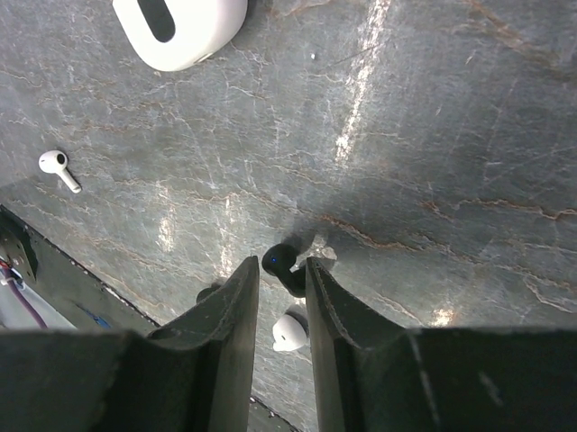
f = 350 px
### Is the white charging case near (173,33) further left than the gripper is?
Yes.

### How far off are the gripper fingertips from the black earbud near (279,258)? A rough figure will do.
The gap between the jaw tips and the black earbud near (279,258) is about 9 mm.

### How far should the end effector advance along its axis to be level with the white charging case near (173,33)? A rough figure will do.
For the fingertips to be even with the white charging case near (173,33), the arm must advance 41 mm.

